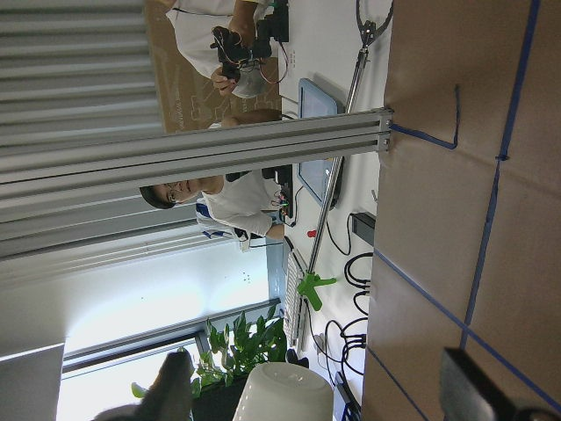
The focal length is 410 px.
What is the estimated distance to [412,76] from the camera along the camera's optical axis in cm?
58.5

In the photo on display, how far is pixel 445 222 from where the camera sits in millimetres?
577

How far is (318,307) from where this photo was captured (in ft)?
3.816

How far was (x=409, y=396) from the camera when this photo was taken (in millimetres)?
752

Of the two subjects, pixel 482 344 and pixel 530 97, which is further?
pixel 482 344

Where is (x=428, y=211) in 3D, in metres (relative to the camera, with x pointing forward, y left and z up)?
(0.605, -0.220, -0.001)

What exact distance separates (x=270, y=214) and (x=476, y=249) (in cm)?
123.4

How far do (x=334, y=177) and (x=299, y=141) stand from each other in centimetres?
34.7

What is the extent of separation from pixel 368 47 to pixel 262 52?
46.6 cm

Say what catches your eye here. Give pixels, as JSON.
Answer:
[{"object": "cup", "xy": [282, 391]}]

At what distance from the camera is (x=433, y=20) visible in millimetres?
529

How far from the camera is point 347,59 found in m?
0.882

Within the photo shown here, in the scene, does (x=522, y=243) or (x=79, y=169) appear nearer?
(x=522, y=243)

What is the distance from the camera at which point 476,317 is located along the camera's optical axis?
0.553m

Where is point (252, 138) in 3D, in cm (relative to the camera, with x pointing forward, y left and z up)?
(57.1, 3.9, 10.1)

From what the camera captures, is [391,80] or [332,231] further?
[332,231]

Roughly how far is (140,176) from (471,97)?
42.5cm

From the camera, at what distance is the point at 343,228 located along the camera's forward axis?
1037mm
